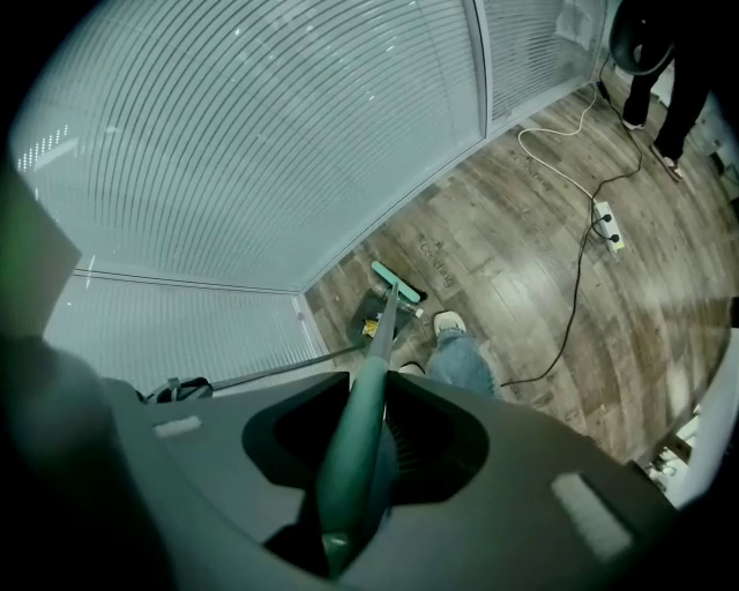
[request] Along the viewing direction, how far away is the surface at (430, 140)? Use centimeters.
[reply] About 51.2 centimeters.
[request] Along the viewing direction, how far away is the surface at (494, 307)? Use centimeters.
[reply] About 54.6 centimeters.
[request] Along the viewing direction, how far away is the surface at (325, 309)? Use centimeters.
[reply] About 90.1 centimeters.
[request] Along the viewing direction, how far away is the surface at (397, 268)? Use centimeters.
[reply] About 73.5 centimeters.
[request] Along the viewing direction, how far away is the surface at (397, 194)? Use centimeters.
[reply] About 70.4 centimeters.
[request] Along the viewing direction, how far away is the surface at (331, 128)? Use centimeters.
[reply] About 36.1 centimeters.
